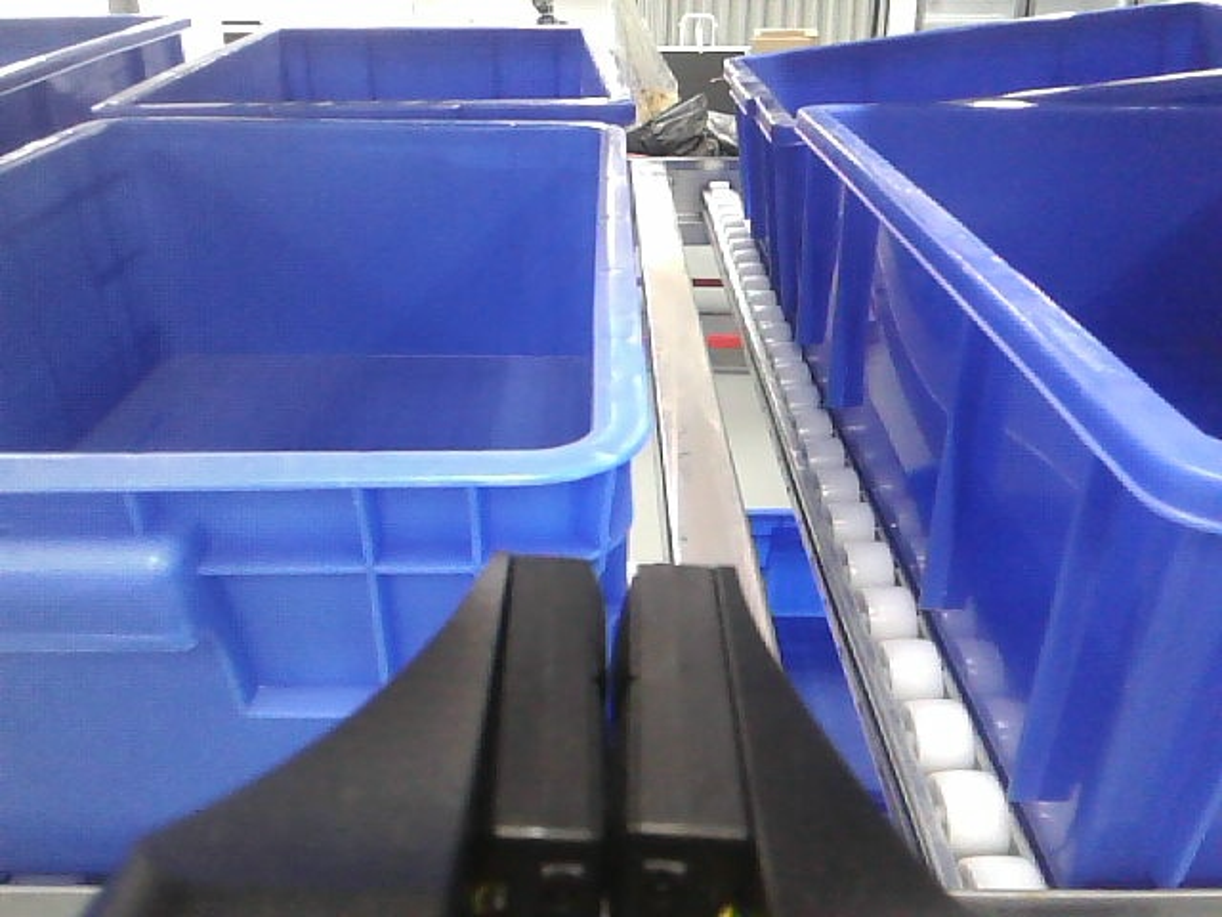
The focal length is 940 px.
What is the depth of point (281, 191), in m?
0.598
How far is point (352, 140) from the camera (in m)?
0.585
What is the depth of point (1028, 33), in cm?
91.9
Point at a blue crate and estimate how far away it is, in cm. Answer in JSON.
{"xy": [531, 75], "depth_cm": 104.2}
